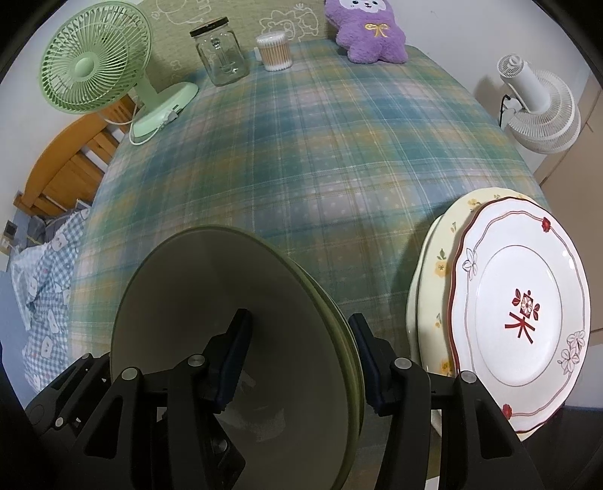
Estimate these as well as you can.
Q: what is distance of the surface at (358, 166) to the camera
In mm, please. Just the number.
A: 213
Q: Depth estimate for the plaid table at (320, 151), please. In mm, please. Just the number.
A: 228
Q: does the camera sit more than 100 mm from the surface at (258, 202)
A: yep
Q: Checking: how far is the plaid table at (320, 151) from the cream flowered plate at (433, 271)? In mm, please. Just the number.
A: 170
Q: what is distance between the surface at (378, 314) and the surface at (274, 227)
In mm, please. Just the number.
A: 114
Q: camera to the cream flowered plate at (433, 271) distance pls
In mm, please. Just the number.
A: 126
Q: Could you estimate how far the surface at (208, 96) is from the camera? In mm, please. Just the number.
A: 332
